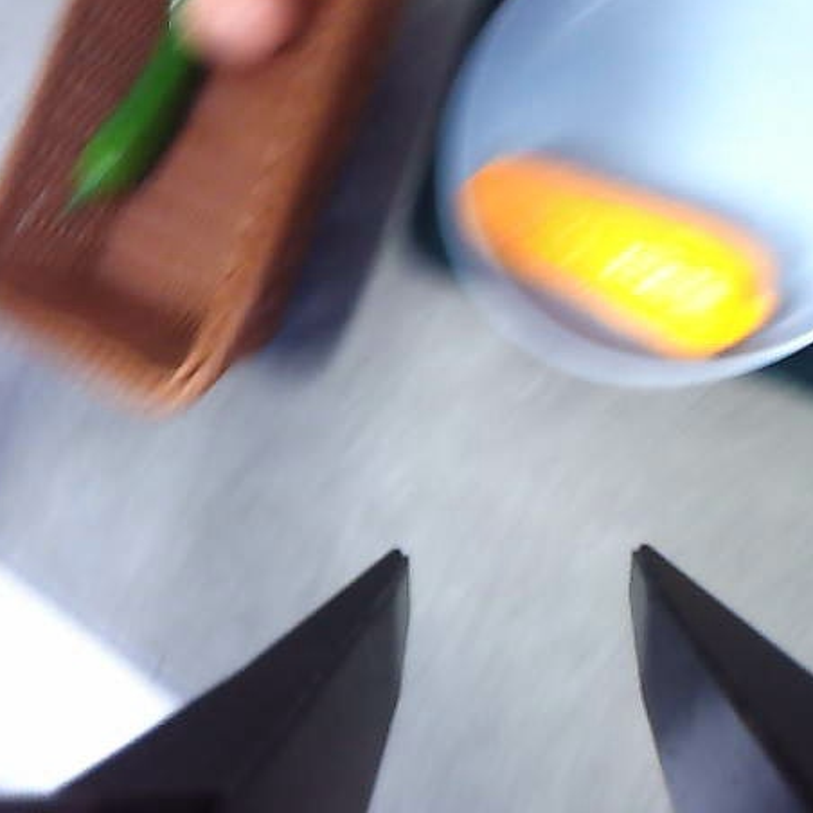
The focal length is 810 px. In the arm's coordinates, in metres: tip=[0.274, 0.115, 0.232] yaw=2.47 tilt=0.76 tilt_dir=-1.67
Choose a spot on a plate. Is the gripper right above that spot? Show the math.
Plate: pixel (720, 76)
Going straight down, the gripper lands at: (772, 581)
Error right in the image ≈ -0.004 m
Error up in the image ≈ 0.203 m
Image right, in the arm's axes = (cos(yaw), sin(yaw)) = (cos(2.47), sin(2.47)) = (-0.783, 0.622)
Image up, in the arm's axes = (-sin(yaw), cos(yaw)) = (-0.622, -0.783)
Move = error right × image right + error up × image up = -0.004 × (-0.783, 0.622) + 0.203 × (-0.622, -0.783) = (-0.123, -0.161) m
New position = tip + move = (0.274, 0.115) + (-0.123, -0.161) = (0.151, -0.046) m
Distance to move = √((-0.123)² + (-0.161)²) = 0.203 m
Lined up (within 0.02 m)? 0.203 ≥ 0.02, so no
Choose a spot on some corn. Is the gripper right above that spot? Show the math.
Corn: pixel (621, 277)
Going straight down, the gripper lands at: (772, 581)
Error right in the image ≈ -0.037 m
Error up in the image ≈ 0.107 m
Image right, in the arm's axes = (cos(yaw), sin(yaw)) = (cos(2.47), sin(2.47)) = (-0.783, 0.622)
Image up, in the arm's axes = (-sin(yaw), cos(yaw)) = (-0.622, -0.783)
Move = error right × image right + error up × image up = -0.037 × (-0.783, 0.622) + 0.107 × (-0.622, -0.783) = (-0.038, -0.107) m
New position = tip + move = (0.274, 0.115) + (-0.038, -0.107) = (0.236, 0.008) m
Distance to move = √((-0.038)² + (-0.107)²) = 0.114 m
Lined up (within 0.02 m)? 0.114 ≥ 0.02, so no
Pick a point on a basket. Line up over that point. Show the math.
Basket: pixel (200, 202)
Going straight down, the gripper lands at: (772, 581)
Error right in the image ≈ -0.289 m
Error up in the image ≈ 0.203 m
Image right, in the arm's axes = (cos(yaw), sin(yaw)) = (cos(2.47), sin(2.47)) = (-0.783, 0.622)
Image up, in the arm's axes = (-sin(yaw), cos(yaw)) = (-0.622, -0.783)
Move = error right × image right + error up × image up = -0.289 × (-0.783, 0.622) + 0.203 × (-0.622, -0.783) = (0.100, -0.339) m
New position = tip + move = (0.274, 0.115) + (0.100, -0.339) = (0.374, -0.224) m
Distance to move = √(0.100² + (-0.339)²) = 0.353 m
Already lined up (within 0.02 m)? 0.353 ≥ 0.02, so no
